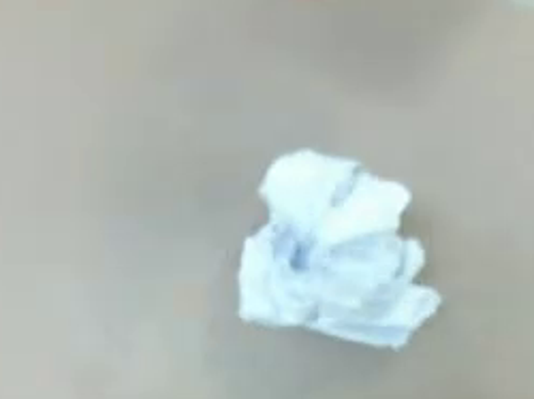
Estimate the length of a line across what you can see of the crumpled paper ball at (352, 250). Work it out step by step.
True size ≈ 4.6 cm
Endpoints: (255, 231), (423, 264)
Size in the image = sqrt((423 - 255)^2 + (264 - 231)^2) = 171 px
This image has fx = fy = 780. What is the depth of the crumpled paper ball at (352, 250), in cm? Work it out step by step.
Depth = focal length * true size / size in the image = 780 * 4.6 / 171 = 21.0 cm
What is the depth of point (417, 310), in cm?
20.9
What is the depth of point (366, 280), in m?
0.195
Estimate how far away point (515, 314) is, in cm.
22.2
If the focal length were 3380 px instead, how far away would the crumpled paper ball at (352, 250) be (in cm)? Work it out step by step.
Depth = focal length * true size / size in the image = 3380 * 4.6 / 171 = 90.9 cm
